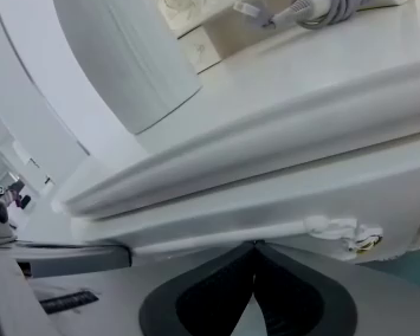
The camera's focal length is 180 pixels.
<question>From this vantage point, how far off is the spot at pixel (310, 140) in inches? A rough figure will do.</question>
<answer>In camera coordinates, the spot at pixel (310, 140) has a depth of 2 inches.</answer>
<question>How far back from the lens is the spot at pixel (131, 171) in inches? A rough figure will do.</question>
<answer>The z-distance from the camera to the spot at pixel (131, 171) is 4 inches.</answer>
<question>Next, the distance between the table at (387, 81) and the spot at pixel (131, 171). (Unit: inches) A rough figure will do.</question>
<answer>Going straight from the table at (387, 81) to the spot at pixel (131, 171) covers 5 inches.</answer>
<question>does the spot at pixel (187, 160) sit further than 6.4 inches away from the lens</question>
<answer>no</answer>
